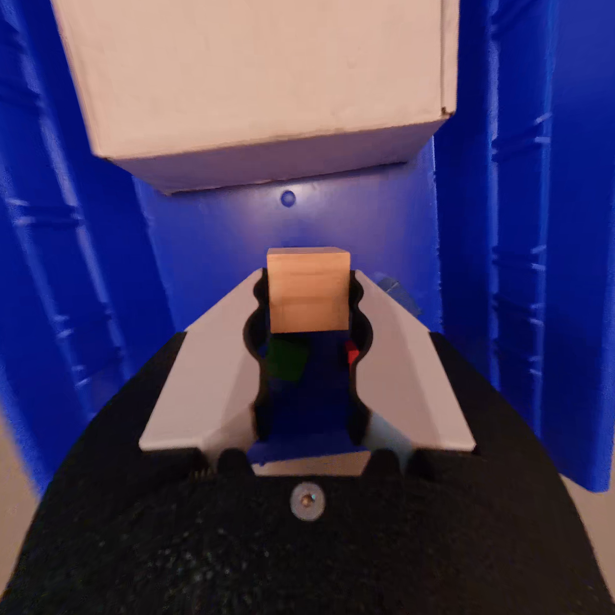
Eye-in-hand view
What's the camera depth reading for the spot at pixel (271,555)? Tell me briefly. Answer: Maybe 1.8 inches.
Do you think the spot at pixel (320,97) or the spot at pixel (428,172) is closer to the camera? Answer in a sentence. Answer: That's the spot at pixel (320,97).
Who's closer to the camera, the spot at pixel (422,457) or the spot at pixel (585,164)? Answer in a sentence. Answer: The nearer one is the spot at pixel (422,457).
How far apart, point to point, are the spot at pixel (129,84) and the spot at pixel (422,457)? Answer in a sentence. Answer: The distance is about 6.6 inches.
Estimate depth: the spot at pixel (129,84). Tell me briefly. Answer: Looks like 4.7 inches.
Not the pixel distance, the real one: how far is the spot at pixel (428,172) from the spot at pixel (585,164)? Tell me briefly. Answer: Roughly 3.6 inches in a straight line.
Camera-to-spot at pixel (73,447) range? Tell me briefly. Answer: Close to 2.5 inches.
